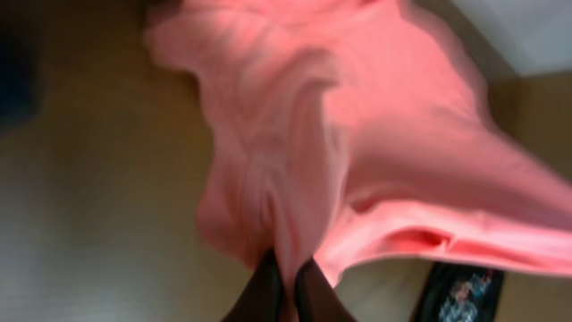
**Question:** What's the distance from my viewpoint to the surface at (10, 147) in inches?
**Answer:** 7.2

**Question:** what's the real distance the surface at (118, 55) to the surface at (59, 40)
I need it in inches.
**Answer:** 1.4

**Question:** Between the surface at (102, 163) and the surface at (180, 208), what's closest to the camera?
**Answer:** surface at (102, 163)

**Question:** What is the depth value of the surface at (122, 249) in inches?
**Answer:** 9.0

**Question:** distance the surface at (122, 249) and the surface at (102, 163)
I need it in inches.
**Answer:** 2.8

